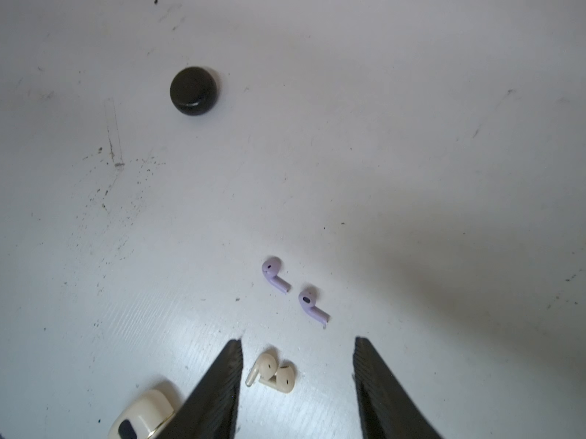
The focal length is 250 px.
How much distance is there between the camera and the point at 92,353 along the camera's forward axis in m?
0.242

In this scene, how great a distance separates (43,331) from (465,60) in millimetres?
490

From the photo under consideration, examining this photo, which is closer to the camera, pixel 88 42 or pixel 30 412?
pixel 30 412

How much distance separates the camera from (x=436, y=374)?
19.7cm

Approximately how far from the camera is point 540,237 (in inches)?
7.95

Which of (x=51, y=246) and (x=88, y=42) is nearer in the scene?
(x=51, y=246)

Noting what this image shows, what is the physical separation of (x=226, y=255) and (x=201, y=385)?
16.9cm

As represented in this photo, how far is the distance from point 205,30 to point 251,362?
1.121 ft

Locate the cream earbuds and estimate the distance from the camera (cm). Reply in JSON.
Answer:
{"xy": [276, 374], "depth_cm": 21.1}

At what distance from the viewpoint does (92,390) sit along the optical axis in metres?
0.236

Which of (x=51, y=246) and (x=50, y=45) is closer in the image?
(x=51, y=246)

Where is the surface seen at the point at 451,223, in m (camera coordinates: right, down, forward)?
(0.139, 0.003, 0.214)

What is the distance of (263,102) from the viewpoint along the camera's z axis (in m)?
0.262

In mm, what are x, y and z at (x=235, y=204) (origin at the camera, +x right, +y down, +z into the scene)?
(-57, -14, 246)

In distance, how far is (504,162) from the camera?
0.709ft

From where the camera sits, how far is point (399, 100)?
24.0 centimetres

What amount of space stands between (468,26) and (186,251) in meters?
0.355

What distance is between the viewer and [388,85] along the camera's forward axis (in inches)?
9.63
